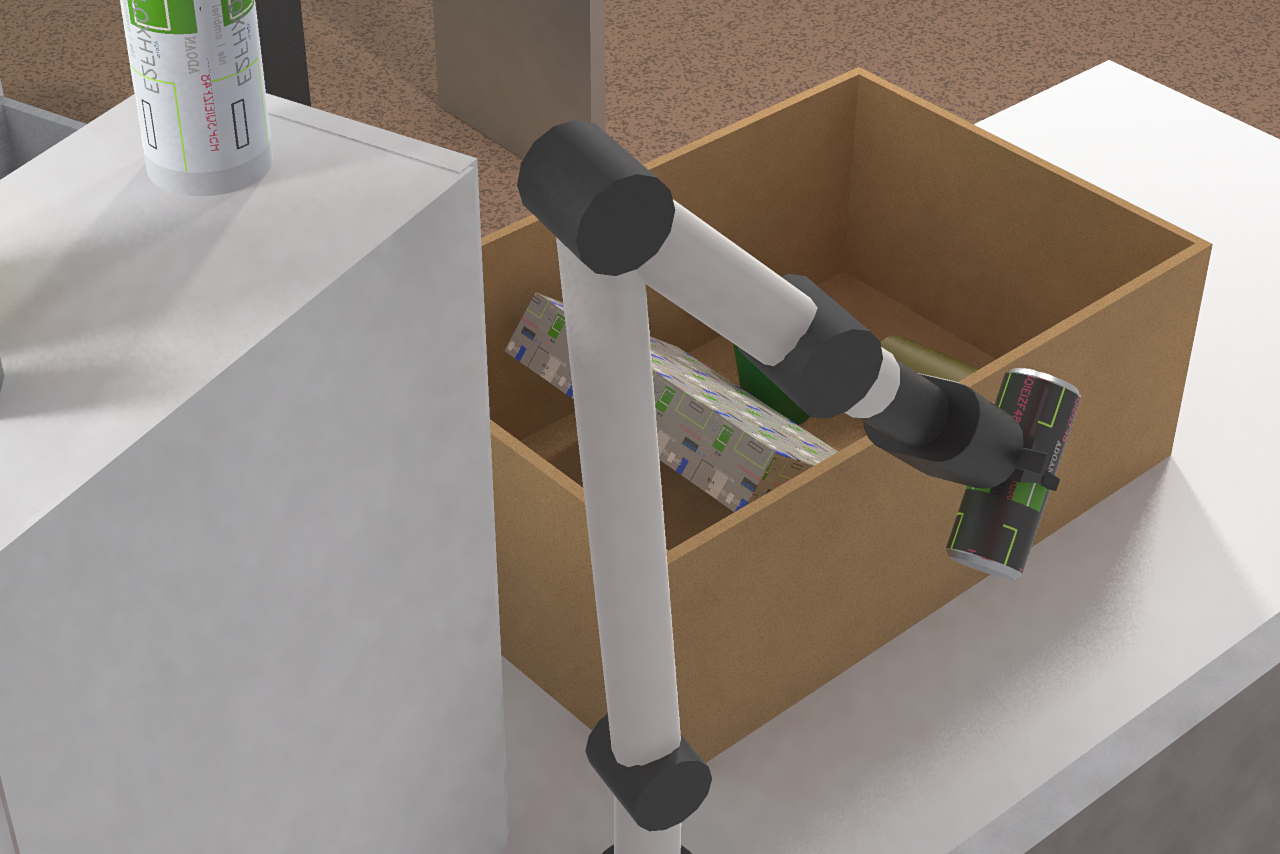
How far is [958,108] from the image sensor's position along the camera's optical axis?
13.739ft

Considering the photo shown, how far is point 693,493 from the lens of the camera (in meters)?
1.845

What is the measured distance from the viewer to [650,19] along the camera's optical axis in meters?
4.478

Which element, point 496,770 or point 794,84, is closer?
point 496,770

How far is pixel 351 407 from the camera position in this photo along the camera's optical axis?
116.3 centimetres

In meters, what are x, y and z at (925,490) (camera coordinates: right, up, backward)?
(0.216, -0.048, -1.632)

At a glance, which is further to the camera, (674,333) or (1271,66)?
(1271,66)

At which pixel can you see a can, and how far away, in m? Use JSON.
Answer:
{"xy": [1013, 505], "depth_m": 1.412}

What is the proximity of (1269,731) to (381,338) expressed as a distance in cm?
50.1

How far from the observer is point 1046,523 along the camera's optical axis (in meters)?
1.794

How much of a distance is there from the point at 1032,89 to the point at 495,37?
42.75 inches

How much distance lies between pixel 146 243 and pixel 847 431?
90.2cm

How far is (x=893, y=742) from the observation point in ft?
5.309

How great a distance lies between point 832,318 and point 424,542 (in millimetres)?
283

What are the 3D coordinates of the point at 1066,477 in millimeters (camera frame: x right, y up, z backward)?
(352, -42, -1779)

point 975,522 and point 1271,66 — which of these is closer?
point 975,522

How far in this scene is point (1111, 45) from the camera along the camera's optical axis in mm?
4396

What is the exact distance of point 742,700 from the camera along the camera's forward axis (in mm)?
1594
